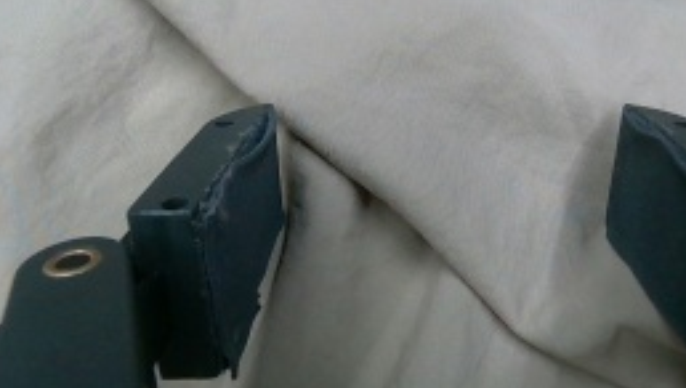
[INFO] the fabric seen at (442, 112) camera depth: 4.8 inches
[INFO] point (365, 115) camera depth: 4.8 inches
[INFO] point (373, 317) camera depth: 4.8 inches
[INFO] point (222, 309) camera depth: 3.3 inches
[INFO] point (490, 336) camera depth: 4.4 inches
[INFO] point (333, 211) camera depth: 4.9 inches
